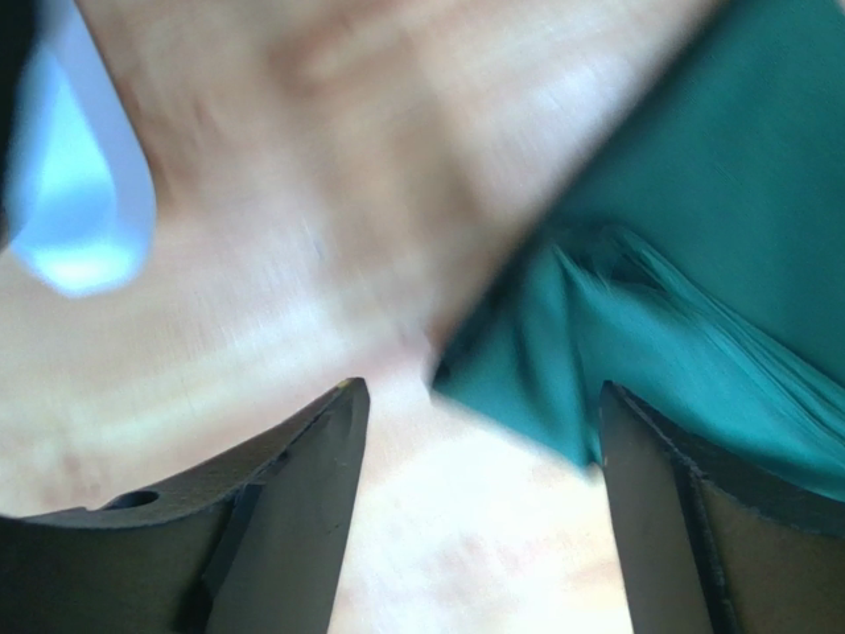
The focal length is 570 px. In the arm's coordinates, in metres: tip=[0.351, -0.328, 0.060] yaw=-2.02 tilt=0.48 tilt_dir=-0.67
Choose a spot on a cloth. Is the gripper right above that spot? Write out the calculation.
Cloth: at (773, 270)
Where the gripper would land: (467, 318)
Error right in the image: about 0.108 m
Error up in the image: about 0.015 m
Image right, in the arm's axes = (cos(yaw), sin(yaw)) = (cos(-2.02), sin(-2.02)) = (-0.434, -0.901)
Image up, in the arm's axes = (-sin(yaw), cos(yaw)) = (0.901, -0.434)
Move = error right * image right + error up * image up = 0.108 * (-0.434, -0.901) + 0.015 * (0.901, -0.434) = (-0.033, -0.104) m
Goal = tip + move = (0.351, -0.328) + (-0.033, -0.104) = (0.318, -0.432) m
Distance to move = sqrt((-0.033)^2 + (-0.104)^2) = 0.109 m
Lined up (within 0.02 m)? 0.109 >= 0.02, so no
